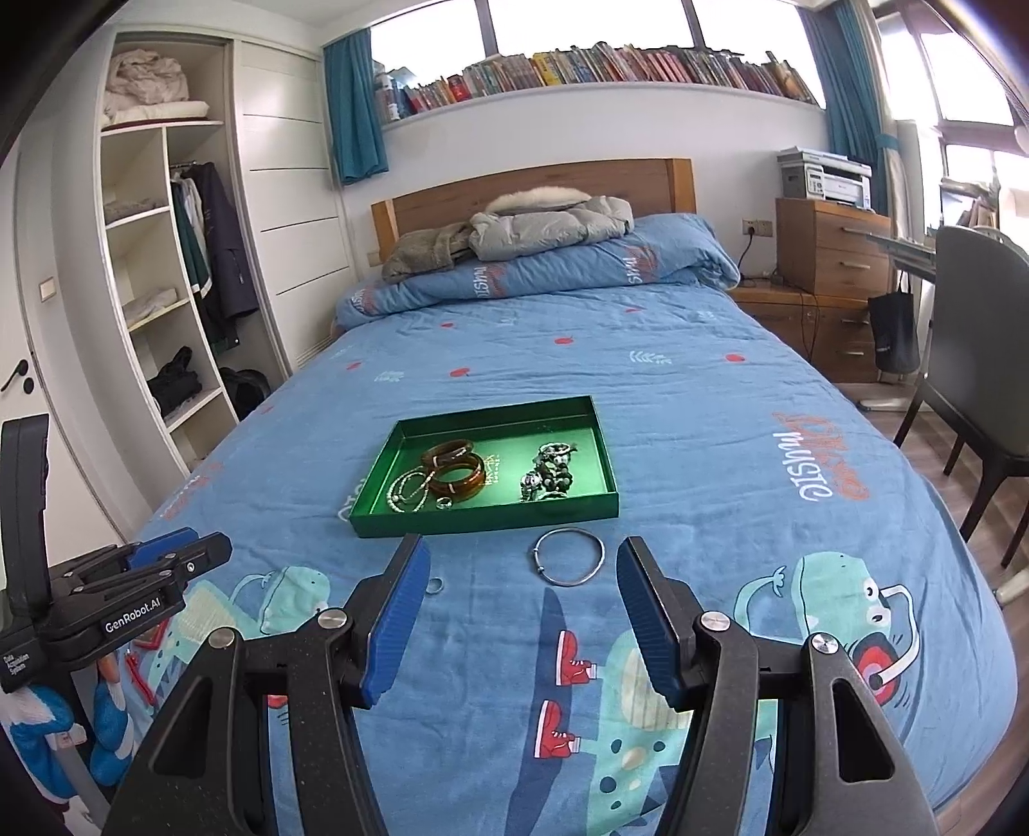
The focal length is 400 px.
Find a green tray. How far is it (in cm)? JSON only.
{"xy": [509, 436], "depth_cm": 56.7}
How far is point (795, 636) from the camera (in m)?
0.24
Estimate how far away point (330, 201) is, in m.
1.64
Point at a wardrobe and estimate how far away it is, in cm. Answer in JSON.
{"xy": [301, 233], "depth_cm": 146.8}
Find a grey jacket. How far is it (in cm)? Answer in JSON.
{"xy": [501, 236], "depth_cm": 128.4}
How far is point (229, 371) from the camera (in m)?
1.32
